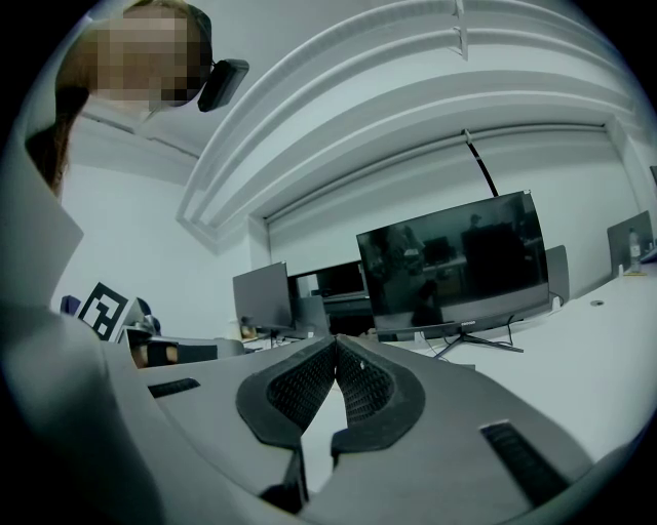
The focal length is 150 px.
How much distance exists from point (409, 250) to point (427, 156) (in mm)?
767

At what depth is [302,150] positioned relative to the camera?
0.91 meters

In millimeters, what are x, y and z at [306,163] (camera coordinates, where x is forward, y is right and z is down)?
(933, -194, -668)

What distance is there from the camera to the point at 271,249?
1.38 meters

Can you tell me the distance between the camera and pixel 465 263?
14.57 inches

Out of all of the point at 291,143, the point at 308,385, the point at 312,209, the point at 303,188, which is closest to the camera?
the point at 308,385

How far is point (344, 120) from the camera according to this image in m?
0.73

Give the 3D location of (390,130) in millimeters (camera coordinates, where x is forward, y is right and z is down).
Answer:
(665, 299, -716)

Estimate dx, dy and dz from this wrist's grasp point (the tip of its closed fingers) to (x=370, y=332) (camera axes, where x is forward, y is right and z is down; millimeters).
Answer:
(881, 243, 425)

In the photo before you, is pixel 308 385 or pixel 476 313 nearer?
pixel 308 385

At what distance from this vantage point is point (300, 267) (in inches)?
47.33

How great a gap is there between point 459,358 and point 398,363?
511mm

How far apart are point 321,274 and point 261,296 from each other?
1.595ft

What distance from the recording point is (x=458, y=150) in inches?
26.06

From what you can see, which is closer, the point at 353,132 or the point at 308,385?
the point at 308,385

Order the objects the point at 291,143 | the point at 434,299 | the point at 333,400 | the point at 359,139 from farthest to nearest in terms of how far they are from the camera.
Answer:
the point at 291,143 → the point at 359,139 → the point at 434,299 → the point at 333,400

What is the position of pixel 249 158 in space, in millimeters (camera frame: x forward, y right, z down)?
(1046, -705, -862)

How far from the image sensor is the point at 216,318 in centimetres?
141.7

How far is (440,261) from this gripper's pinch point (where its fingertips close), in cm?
43.8

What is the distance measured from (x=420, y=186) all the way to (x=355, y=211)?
1.406 ft

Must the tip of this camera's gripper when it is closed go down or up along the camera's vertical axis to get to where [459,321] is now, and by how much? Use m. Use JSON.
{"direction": "down", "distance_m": 0.125}

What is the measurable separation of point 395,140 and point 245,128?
42.14 inches

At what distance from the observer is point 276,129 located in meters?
0.88

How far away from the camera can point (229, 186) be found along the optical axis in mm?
1211

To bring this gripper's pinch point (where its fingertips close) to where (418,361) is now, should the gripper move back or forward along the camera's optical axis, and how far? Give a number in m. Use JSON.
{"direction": "back", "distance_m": 0.043}

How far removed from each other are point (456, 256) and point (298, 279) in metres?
1.11

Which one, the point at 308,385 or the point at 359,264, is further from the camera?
the point at 359,264
